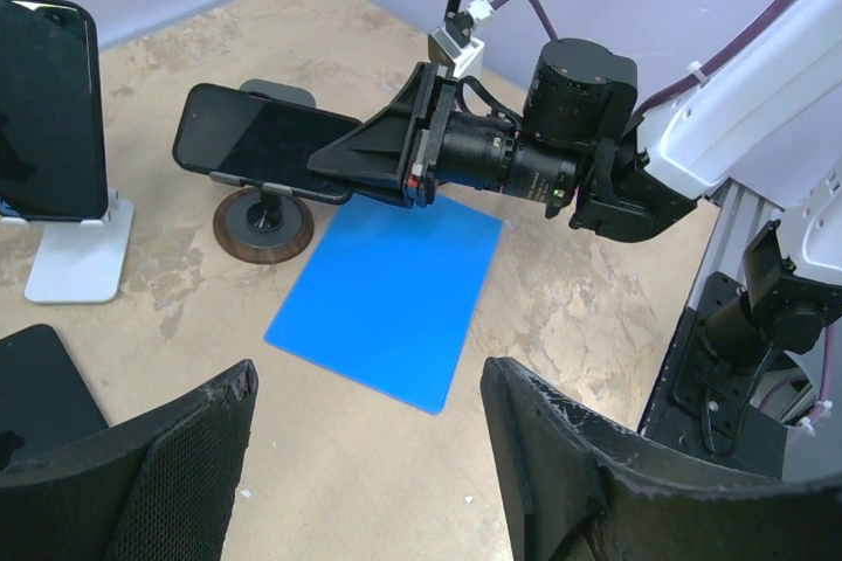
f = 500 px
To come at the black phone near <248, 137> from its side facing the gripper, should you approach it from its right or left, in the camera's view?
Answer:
right
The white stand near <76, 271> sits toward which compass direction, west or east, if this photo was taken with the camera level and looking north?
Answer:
west
